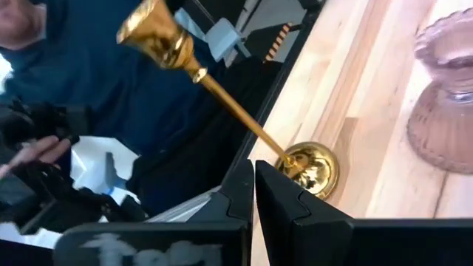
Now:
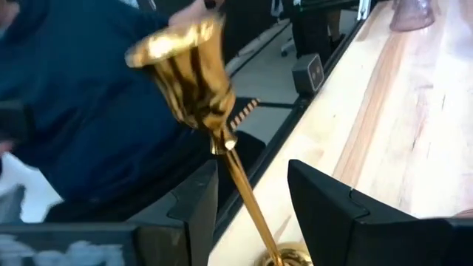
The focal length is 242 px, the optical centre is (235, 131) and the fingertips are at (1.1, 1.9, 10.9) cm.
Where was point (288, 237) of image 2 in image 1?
[301, 139]
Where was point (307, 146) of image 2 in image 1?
[315, 60]
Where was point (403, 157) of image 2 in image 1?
[404, 47]
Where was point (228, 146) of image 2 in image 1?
[201, 73]
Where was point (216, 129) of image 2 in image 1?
[187, 64]
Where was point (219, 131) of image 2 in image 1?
[190, 64]
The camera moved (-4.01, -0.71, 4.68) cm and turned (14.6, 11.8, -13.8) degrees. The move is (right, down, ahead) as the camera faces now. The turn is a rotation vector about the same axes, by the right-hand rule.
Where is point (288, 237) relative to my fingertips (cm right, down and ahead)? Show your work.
In image 1: (301, 139)
Lens distortion: small
Without the rotation = (301, 139) rotated by (-14.6, -11.8, 13.8) degrees = (240, 211)
Disparity in x = 240 − 288 = -48 px
Pixels from centre = 240 − 235 = 5 px
Depth = (focal length × move right − pixels from centre × move ahead) ÷ disparity = (242 × (-4.01) − 5 × 4.68) ÷ (-48) = (-970.42 − 23.4) ÷ (-48) = -993.82 ÷ (-48) = 20.7 cm
Right of the camera = (x − centre x) × depth ÷ focal length = (288 − 235) × 20.7 ÷ 242 = 4.5 cm
Down from the camera = (y − centre y) × depth ÷ focal length = (237 − 131) × 20.7 ÷ 242 = 9.1 cm
From the fingertips = (right, down, depth) − fingertips = (4.5, 9.1, 20.7) − (1.1, 1.9, 10.9) = (3.4, 7.2, 9.8) cm
Is that point where the fingertips would close? no
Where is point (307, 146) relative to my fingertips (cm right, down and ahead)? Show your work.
In image 1: (315, 60)
Lens distortion: small
Without the rotation = (315, 60) rotated by (-14.6, -11.8, 13.8) degrees = (267, 139)
Disparity in x = 267 − 307 = -40 px
Pixels from centre = 267 − 235 = 32 px
Depth = (focal length × move right − pixels from centre × move ahead) ÷ disparity = (242 × (-4.01) − 32 × 4.68) ÷ (-40) = (-970.42 − 149.76) ÷ (-40) = -1120.18 ÷ (-40) = 28.0 cm
Right of the camera = (x − centre x) × depth ÷ focal length = (307 − 235) × 28.0 ÷ 242 = 8.3 cm
Down from the camera = (y − centre y) × depth ÷ focal length = (146 − 131) × 28.0 ÷ 242 = 1.7 cm
From the fingertips = (right, down, depth) − fingertips = (8.3, 1.7, 28.0) − (1.1, 1.9, 10.9) = (7.2, -0.2, 17.1) cm
Is that point where the fingertips would close? no
